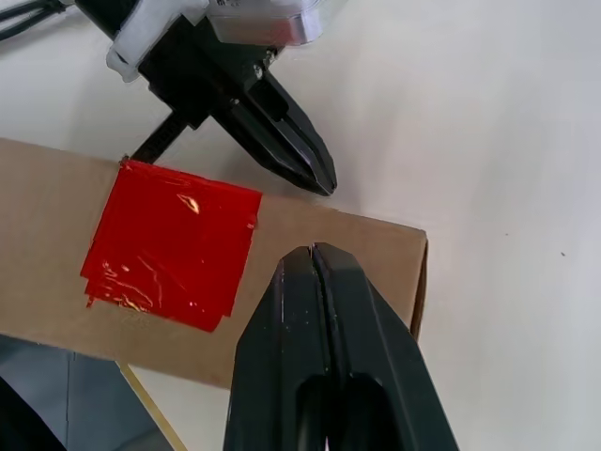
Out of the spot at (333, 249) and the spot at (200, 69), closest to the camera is the spot at (333, 249).
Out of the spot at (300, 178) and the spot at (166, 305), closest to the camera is the spot at (166, 305).
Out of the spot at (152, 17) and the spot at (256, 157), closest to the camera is the spot at (152, 17).
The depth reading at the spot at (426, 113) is 222 millimeters.
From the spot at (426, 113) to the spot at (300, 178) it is 98 millimeters.
